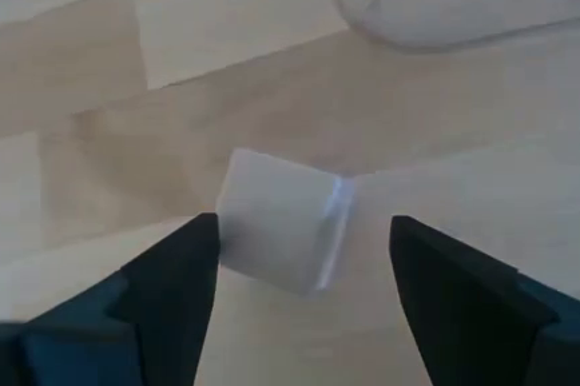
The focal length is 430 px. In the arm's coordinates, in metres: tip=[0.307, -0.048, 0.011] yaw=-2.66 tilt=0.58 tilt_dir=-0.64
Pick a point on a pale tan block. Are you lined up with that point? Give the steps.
Pale tan block: at (275, 238)
Spot straight below the gripper: (308, 226)
Error right in the picture ≈ -0.007 m
Error up in the picture ≈ -0.003 m
Picture right, in the arm's axes = (cos(yaw), sin(yaw)) = (cos(-2.66), sin(-2.66)) = (-0.886, -0.463)
Picture up, in the arm's axes = (-sin(yaw), cos(yaw)) = (0.463, -0.886)
Move = error right * picture right + error up * picture up = -0.007 * (-0.886, -0.463) + (-0.003) * (0.463, -0.886) = (0.005, 0.006) m
Target = tip + move = (0.307, -0.048) + (0.005, 0.006) = (0.312, -0.042) m
Distance to move = sqrt(0.005^2 + 0.006^2) = 0.008 m
Lined up (within 0.02 m)? 0.008 < 0.02, so yes
